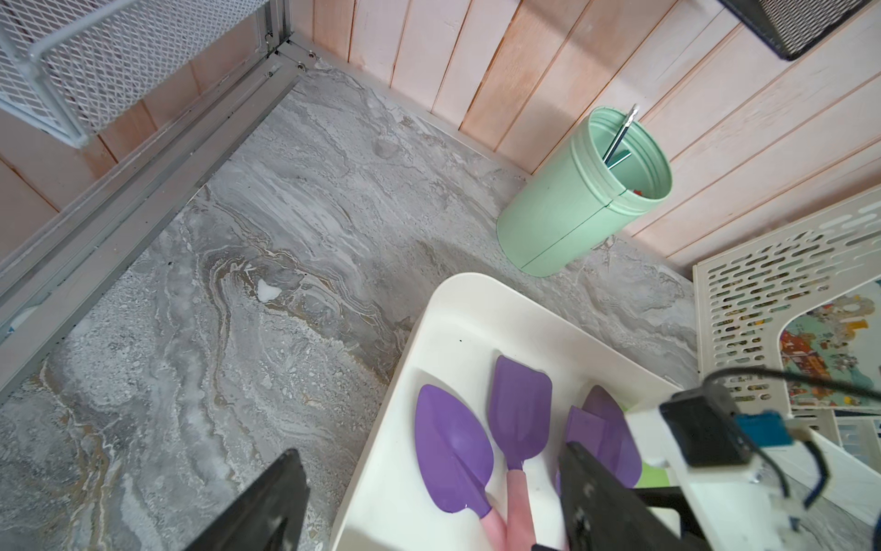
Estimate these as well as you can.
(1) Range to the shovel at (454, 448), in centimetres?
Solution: 26.9 cm
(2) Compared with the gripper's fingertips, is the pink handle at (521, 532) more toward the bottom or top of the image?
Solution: bottom
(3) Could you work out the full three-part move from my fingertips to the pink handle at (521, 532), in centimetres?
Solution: 7.0 cm right / 18.9 cm down / 7.2 cm forward
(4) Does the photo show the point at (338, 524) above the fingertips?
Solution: no
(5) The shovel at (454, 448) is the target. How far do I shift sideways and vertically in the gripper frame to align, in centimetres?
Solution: 1.9 cm right / 15.5 cm down
